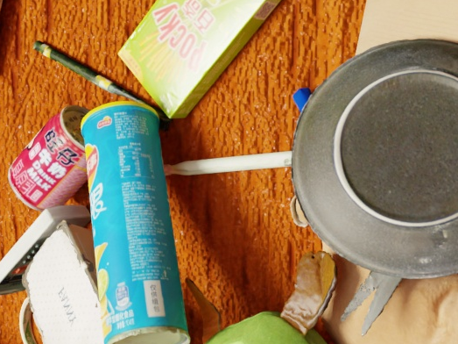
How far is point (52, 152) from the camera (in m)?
0.75
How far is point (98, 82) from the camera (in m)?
0.78
